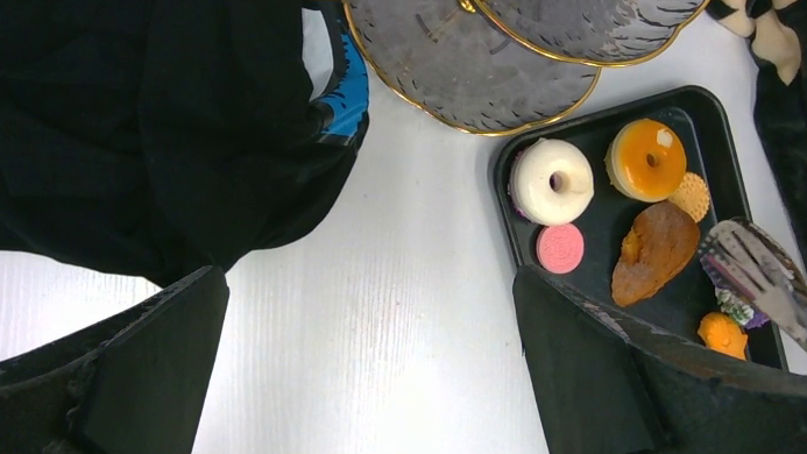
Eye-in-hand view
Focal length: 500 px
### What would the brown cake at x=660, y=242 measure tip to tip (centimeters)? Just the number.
9.2

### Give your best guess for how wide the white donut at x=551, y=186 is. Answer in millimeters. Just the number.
68

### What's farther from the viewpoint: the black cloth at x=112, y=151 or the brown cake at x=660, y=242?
brown cake

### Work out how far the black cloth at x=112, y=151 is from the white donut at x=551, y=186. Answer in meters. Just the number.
0.321

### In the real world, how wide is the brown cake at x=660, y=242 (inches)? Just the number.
2.1

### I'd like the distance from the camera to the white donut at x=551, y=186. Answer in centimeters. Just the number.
41.1

